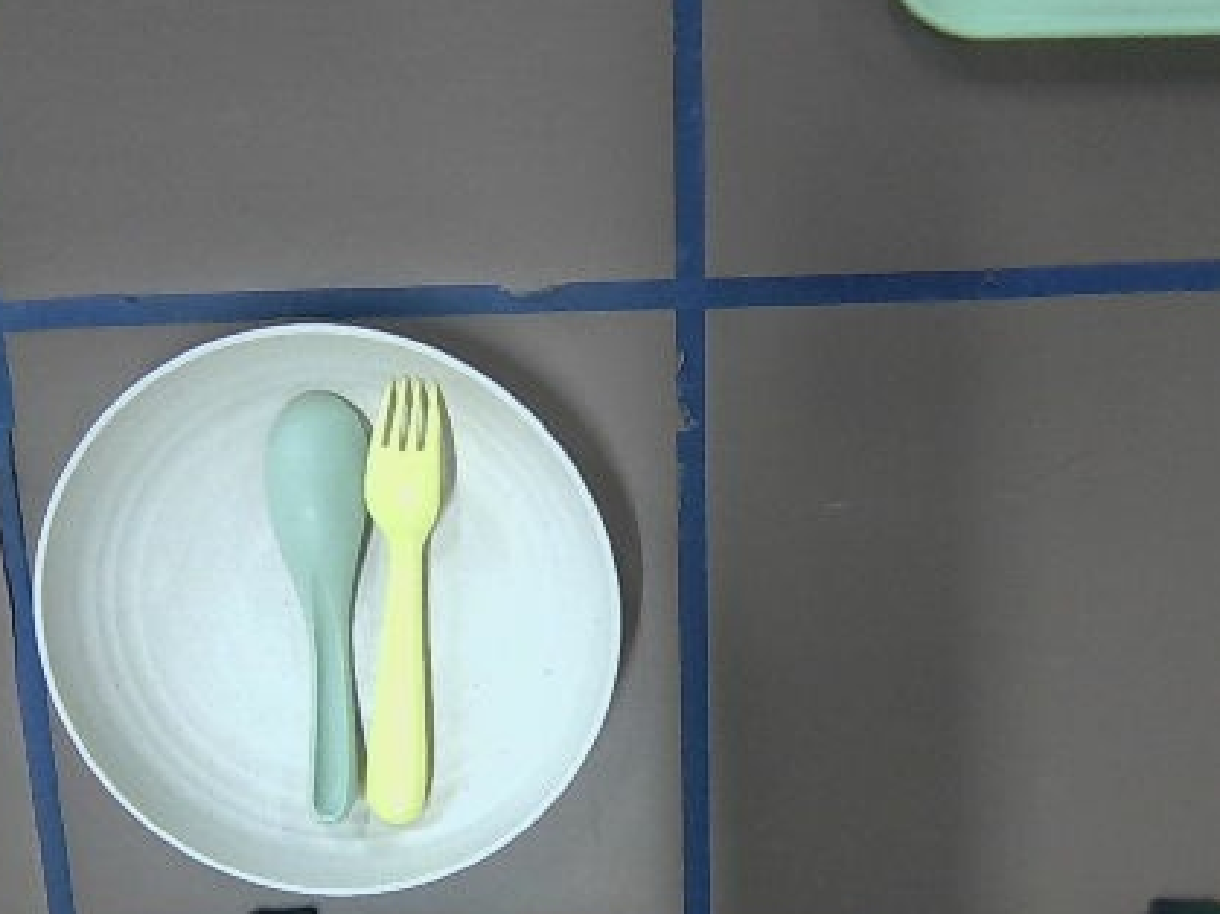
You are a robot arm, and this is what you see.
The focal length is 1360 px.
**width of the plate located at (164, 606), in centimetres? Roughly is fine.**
about 20 cm

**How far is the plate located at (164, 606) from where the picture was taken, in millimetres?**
about 482 mm

